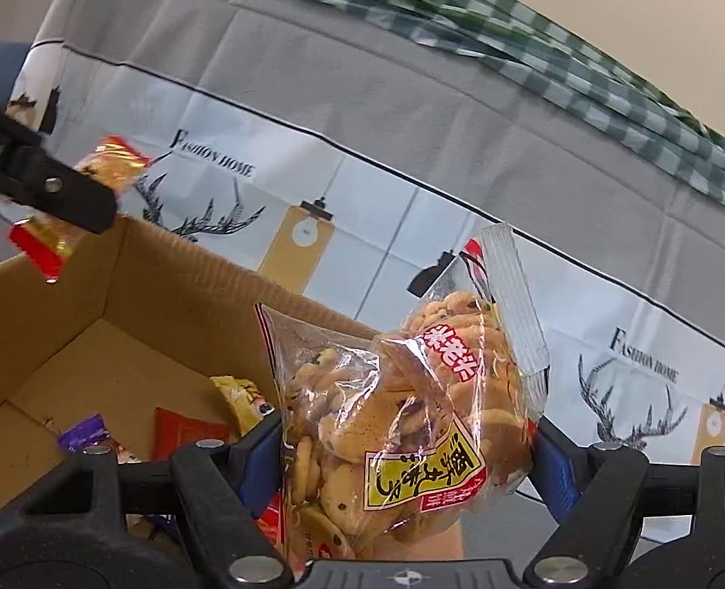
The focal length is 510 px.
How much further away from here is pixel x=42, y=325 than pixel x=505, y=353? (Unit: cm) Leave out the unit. 20
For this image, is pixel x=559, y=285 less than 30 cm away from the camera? no
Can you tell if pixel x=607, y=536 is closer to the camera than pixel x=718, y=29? yes
